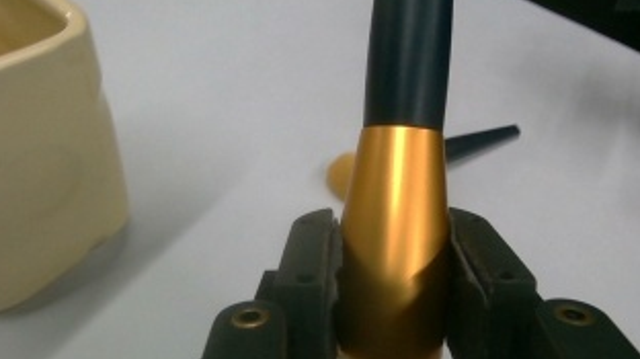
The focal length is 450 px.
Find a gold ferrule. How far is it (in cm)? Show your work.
Pixel: (394, 273)
Edges: (342, 245), (449, 251)
Size in the image = sqrt((449 - 342)^2 + (251 - 245)^2) = 107 px
True size: about 2.0 cm
Depth = focal length * true size / size in the image = 450 * 2.0 / 107 = 8.4 cm
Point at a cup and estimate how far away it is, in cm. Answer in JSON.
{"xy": [19, 191], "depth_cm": 15.2}
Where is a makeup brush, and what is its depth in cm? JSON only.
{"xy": [394, 349], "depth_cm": 8.1}
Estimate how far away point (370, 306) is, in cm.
8.1
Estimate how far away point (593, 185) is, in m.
0.337
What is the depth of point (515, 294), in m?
0.068
